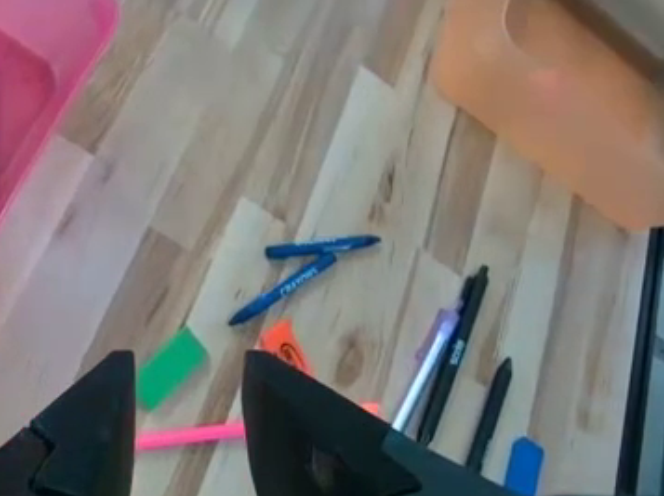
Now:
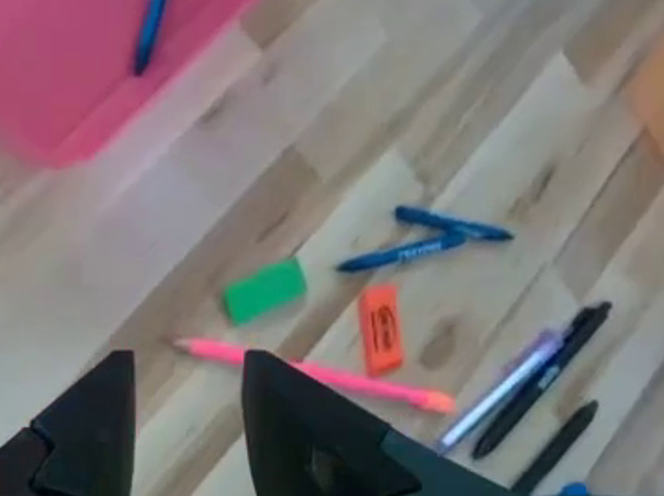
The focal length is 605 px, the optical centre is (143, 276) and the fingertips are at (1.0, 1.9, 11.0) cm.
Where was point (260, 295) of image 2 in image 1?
[164, 373]
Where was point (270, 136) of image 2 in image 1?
[126, 226]
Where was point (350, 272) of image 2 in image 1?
[242, 323]
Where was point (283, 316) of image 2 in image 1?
[193, 386]
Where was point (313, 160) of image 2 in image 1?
[173, 234]
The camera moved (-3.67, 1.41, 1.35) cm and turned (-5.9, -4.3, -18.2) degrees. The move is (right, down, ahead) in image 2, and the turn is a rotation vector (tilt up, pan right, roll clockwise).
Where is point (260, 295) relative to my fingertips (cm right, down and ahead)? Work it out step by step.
In image 1: (164, 373)
Lens distortion: small
With the camera's turn undone = (164, 373) rotated by (5.9, 4.3, 18.2) degrees = (187, 320)
Shift in x = 187 - 260 = -73 px
Pixels from centre = 187 - 143 = 44 px
Depth = (focal length * move right - pixels from centre * move ahead) / shift = (605 * (-3.67) - 44 * 1.35) / (-73) = (-2220.35 - 59.4) / (-73) = -2279.75 / (-73) = 31.2 cm
Right of the camera = (x - centre x) * depth / focal length = (260 - 143) * 31.2 / 605 = 6.0 cm
Down from the camera = (y - centre y) * depth / focal length = (295 - 276) * 31.2 / 605 = 1.0 cm
From the fingertips = (right, down, depth) - fingertips = (6.0, 1.0, 31.2) - (1.0, 1.9, 11.0) = (5.0, -0.9, 20.2) cm
Is that point where the fingertips would close? no
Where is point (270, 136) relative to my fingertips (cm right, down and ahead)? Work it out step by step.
In image 1: (126, 226)
Lens distortion: small
With the camera's turn undone = (126, 226) rotated by (5.9, 4.3, 18.2) degrees = (197, 168)
Shift in x = 197 - 270 = -73 px
Pixels from centre = 197 - 143 = 54 px
Depth = (focal length * move right - pixels from centre * move ahead) / shift = (605 * (-3.67) - 54 * 1.35) / (-73) = (-2220.35 - 72.9) / (-73) = -2293.25 / (-73) = 31.4 cm
Right of the camera = (x - centre x) * depth / focal length = (270 - 143) * 31.4 / 605 = 6.6 cm
Down from the camera = (y - centre y) * depth / focal length = (136 - 276) * 31.4 / 605 = -7.3 cm
From the fingertips = (right, down, depth) - fingertips = (6.6, -7.3, 31.4) - (1.0, 1.9, 11.0) = (5.6, -9.2, 20.4) cm
Is that point where the fingertips would close? no
